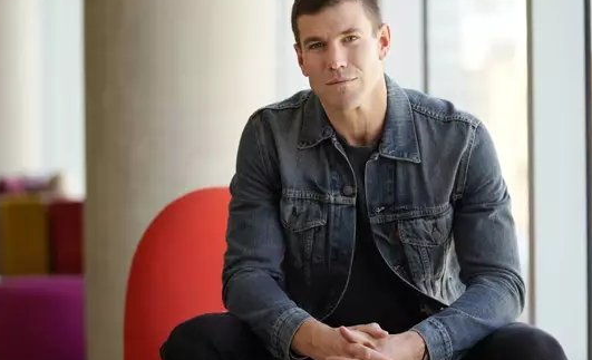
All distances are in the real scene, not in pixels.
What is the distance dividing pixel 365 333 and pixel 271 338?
0.60ft

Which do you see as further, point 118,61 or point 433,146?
point 118,61

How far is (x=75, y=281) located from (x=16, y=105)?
6.36m

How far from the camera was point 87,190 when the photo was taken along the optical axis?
385cm

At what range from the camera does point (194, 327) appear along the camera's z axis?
201 cm

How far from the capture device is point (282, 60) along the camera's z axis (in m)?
5.46

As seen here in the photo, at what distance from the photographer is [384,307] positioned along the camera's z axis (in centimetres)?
215

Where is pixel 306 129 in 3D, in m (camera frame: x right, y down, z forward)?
(0.02, -0.10, 2.22)

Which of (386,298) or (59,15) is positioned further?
(59,15)

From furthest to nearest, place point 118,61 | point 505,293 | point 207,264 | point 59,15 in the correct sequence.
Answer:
point 59,15
point 118,61
point 207,264
point 505,293

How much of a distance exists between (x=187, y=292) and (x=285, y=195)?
550 mm

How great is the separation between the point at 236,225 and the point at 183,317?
0.49 metres

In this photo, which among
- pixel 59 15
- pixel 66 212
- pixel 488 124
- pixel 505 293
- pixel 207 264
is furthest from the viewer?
pixel 59 15

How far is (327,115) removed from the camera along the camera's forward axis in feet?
7.30

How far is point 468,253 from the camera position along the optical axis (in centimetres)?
211

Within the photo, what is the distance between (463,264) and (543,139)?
1559 mm

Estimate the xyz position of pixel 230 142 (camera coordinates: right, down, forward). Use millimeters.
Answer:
(-224, -129, 3658)

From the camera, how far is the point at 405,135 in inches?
85.7

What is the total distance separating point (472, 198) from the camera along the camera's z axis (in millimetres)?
2116

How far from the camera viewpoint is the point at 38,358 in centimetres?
458

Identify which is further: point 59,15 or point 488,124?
point 59,15

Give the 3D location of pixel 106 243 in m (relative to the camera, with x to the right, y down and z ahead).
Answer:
(-0.66, 0.22, 3.74)

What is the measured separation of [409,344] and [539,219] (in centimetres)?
180
